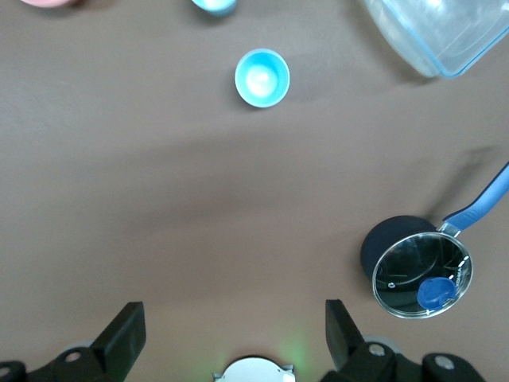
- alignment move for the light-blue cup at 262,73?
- Roughly 0.024 meters to the right and 0.211 meters up.
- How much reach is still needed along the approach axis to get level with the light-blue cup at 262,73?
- I'd say 0.358 meters.
